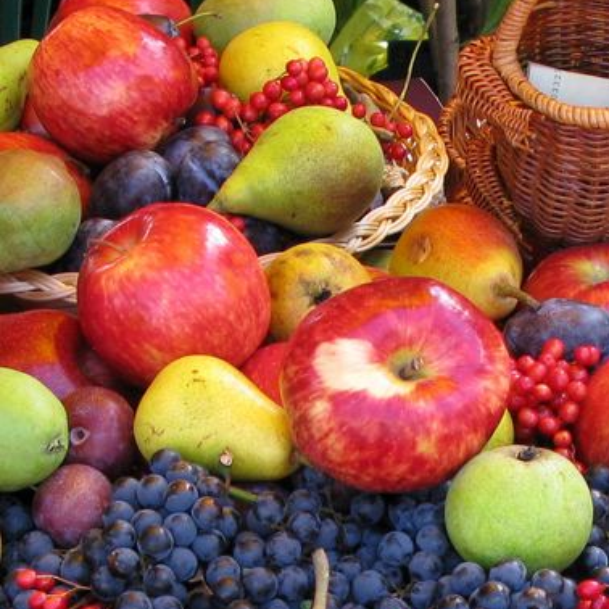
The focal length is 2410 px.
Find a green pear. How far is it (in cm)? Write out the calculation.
Location: (306, 174)
Edges: (211, 205), (379, 149)
Size in the image = √((379 − 211)² + (205 − 149)²) = 177 px
Actual size ≈ 8.5 cm
Distance from the camera = focal length × actual size ÷ size in the image = 2410 × 8.5 ÷ 177 = 115.7 cm
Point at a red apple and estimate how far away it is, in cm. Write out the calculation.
Location: (395, 384)
Edges: (292, 418), (505, 347)
Size in the image = √((505 − 292)² + (418 − 347)²) = 225 px
Actual size ≈ 9.3 cm
Distance from the camera = focal length × actual size ÷ size in the image = 2410 × 9.3 ÷ 225 = 99.6 cm
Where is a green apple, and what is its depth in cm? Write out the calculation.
Location: (519, 508)
Edges: (445, 501), (593, 513)
Size in the image = √((593 − 445)² + (513 − 501)²) = 148 px
Actual size ≈ 5.9 cm
Distance from the camera = focal length × actual size ÷ size in the image = 2410 × 5.9 ÷ 148 = 96.1 cm
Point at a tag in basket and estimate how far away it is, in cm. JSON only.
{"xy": [588, 87], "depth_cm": 117.3}
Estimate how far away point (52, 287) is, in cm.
111.4
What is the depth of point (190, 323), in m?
1.042
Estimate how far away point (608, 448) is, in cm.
102.9
